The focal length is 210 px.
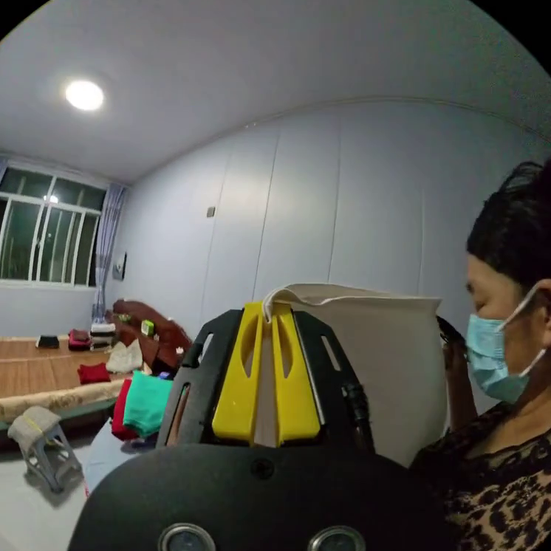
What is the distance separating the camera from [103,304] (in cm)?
296.7

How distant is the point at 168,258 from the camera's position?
7.476 feet

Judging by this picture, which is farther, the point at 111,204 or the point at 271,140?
the point at 111,204

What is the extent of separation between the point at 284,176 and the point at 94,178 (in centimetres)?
371.2

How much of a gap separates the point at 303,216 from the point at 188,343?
1598mm

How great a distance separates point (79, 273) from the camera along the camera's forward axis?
2.72 m

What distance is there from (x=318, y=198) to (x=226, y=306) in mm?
1153

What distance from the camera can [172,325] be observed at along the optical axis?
207.4 cm

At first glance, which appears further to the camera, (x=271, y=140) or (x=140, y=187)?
(x=140, y=187)

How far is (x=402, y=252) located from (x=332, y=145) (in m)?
1.02

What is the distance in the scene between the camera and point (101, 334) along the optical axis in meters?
2.01

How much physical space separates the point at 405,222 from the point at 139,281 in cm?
309.1

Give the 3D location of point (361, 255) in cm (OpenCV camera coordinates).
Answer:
(56.0, -13.9, 130.4)

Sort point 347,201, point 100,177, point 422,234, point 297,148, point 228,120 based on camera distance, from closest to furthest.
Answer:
point 422,234 < point 347,201 < point 297,148 < point 228,120 < point 100,177

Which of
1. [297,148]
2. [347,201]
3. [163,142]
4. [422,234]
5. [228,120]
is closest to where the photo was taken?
[422,234]

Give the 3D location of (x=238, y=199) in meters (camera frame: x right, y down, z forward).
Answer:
(-0.332, -0.721, 1.878)

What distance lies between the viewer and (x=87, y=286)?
2832 millimetres

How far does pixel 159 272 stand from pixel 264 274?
59.20 inches

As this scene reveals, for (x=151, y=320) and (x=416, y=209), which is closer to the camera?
(x=416, y=209)

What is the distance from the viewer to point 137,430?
637 mm

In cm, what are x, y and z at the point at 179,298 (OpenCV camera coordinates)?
(-103.8, 22.1, 208.3)

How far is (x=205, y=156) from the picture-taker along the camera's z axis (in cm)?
228.1

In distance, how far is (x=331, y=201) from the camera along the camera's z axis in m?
1.46
